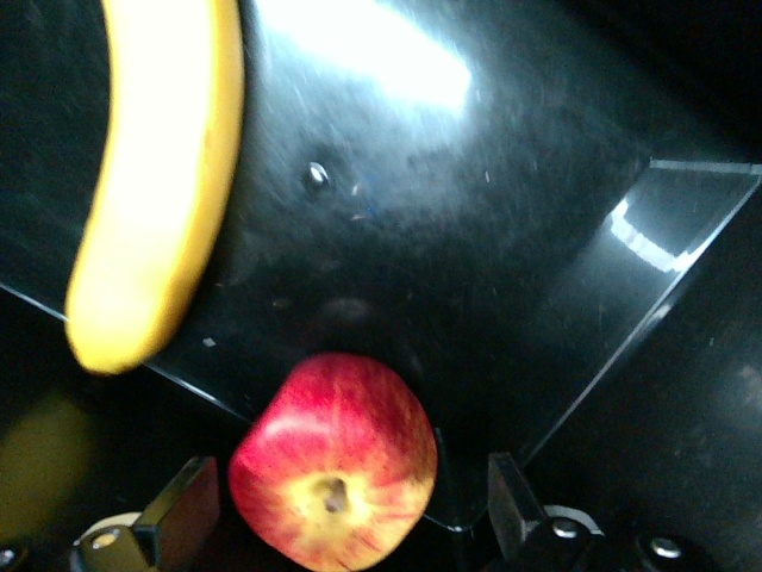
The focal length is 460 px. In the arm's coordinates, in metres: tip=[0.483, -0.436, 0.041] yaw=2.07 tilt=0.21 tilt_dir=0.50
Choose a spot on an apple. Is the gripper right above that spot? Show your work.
Apple: at (335, 476)
Spot straight below the gripper: (355, 465)
Error right in the image ≈ -0.006 m
Error up in the image ≈ 0.009 m, ignoring height (the point only appears below the landing spot because of the viewpoint)
Image right, in the arm's axes = (cos(yaw), sin(yaw)) = (cos(2.07), sin(2.07)) = (-0.479, 0.878)
Image up, in the arm's axes = (-sin(yaw), cos(yaw)) = (-0.878, -0.479)
Move = error right × image right + error up × image up = -0.006 × (-0.479, 0.878) + 0.009 × (-0.878, -0.479) = (-0.005, -0.010) m
Goal = tip + move = (0.483, -0.436) + (-0.005, -0.010) = (0.478, -0.446) m
Distance to move = √((-0.005)² + (-0.010)²) = 0.011 m
Lined up (within 0.02 m)? 0.011 < 0.02, so yes
